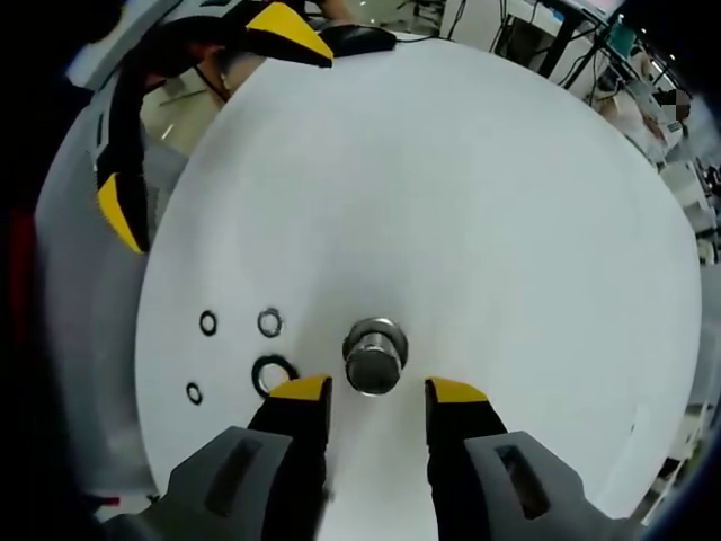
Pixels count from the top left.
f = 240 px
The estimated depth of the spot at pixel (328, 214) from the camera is 15.3 cm.
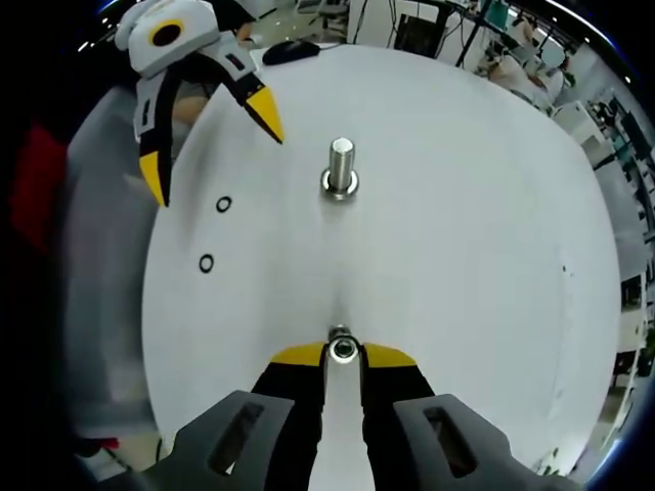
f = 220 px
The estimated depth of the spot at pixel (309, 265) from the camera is 18.9 cm.
